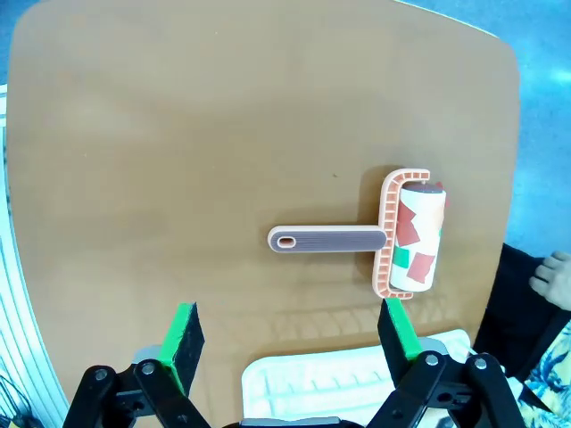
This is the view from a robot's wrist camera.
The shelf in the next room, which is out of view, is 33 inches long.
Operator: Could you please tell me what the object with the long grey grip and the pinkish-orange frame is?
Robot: It looks like a lint roller with a patterned cylinder.
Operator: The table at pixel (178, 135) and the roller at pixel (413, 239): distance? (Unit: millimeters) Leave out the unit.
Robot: 235
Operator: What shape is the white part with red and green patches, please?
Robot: A cylinder
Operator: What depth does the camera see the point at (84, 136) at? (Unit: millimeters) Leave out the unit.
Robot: 253
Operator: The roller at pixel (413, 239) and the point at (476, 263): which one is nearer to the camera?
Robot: roller at pixel (413, 239)
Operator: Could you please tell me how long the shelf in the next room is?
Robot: 33 inches
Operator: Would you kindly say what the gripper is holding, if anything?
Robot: The gripper's jaws are open and do not appear to be holding anything.
